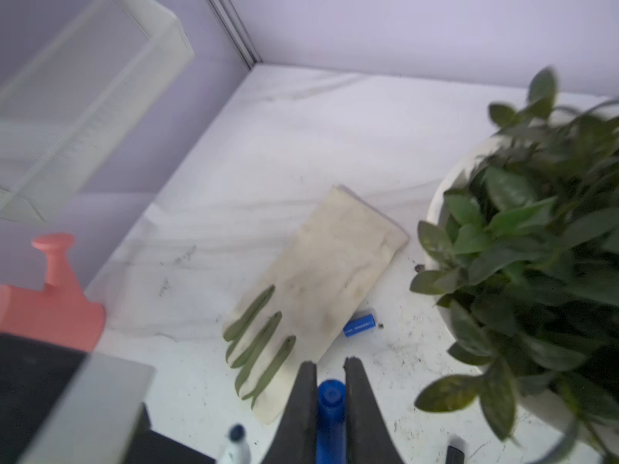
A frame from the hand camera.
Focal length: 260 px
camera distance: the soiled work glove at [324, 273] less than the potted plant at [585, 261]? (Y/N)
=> N
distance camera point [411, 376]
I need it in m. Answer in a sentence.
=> From where the picture was taken, point [411, 376] is about 0.250m away.
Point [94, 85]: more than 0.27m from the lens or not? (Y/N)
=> Y
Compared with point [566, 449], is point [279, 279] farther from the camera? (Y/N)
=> Y
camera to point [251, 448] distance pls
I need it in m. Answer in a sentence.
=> From the viewpoint of this photo, point [251, 448] is 0.284m away.
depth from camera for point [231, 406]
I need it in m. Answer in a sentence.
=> Point [231, 406] lies at roughly 0.310m from the camera.
